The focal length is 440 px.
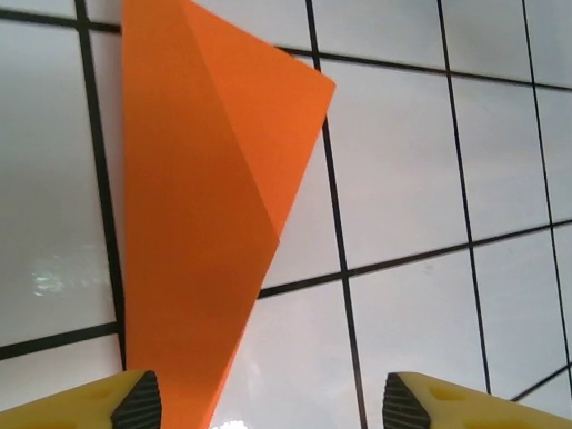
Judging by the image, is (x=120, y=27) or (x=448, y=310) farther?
(x=448, y=310)

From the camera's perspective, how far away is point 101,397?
75mm

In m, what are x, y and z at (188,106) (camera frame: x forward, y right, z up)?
(0.148, -0.033, 0.036)

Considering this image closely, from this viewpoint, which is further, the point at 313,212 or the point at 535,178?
the point at 535,178

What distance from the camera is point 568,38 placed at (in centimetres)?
35.8

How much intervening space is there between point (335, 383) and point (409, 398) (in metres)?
0.117

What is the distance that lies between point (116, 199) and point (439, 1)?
221mm

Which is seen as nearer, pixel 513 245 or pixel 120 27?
pixel 120 27

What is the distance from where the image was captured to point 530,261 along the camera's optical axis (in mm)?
296

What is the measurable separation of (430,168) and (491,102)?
0.262 ft

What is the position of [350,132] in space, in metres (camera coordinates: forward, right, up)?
(0.210, 0.030, 0.038)

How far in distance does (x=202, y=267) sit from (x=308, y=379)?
73mm

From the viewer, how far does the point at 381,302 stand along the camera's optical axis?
0.694 feet

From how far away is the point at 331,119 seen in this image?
204 millimetres

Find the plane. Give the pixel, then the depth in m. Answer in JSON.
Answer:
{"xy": [201, 218], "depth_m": 0.147}

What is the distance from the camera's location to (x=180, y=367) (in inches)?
5.56

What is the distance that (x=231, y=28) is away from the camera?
6.52 inches

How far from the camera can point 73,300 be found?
13.3 centimetres
